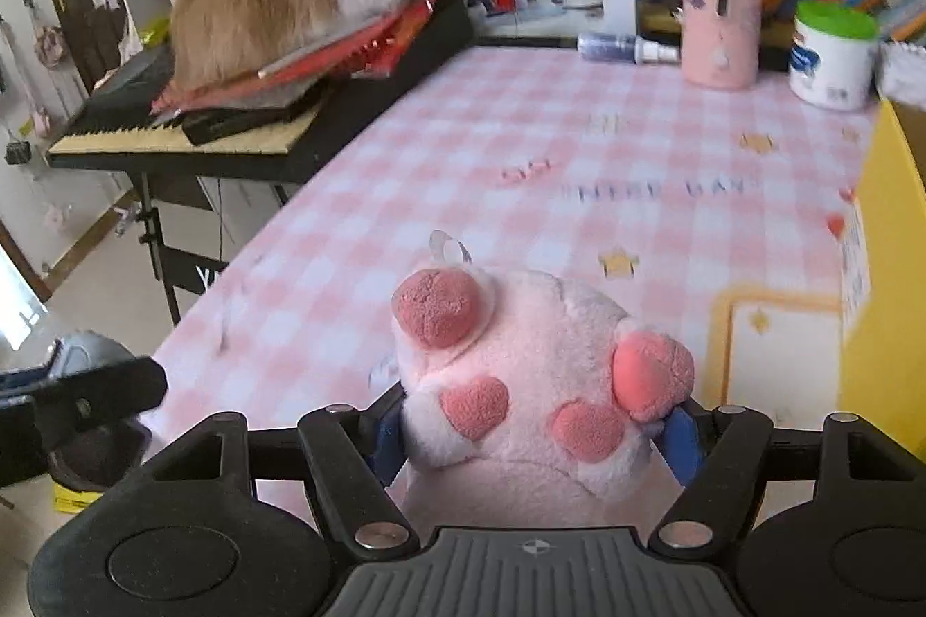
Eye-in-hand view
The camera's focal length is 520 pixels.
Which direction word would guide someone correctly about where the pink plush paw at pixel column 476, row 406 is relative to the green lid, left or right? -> left
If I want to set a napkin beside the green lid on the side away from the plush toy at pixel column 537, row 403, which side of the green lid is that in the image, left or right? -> right
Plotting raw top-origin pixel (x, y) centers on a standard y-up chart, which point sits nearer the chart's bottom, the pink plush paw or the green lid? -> the green lid
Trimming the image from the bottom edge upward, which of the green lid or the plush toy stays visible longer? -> the green lid
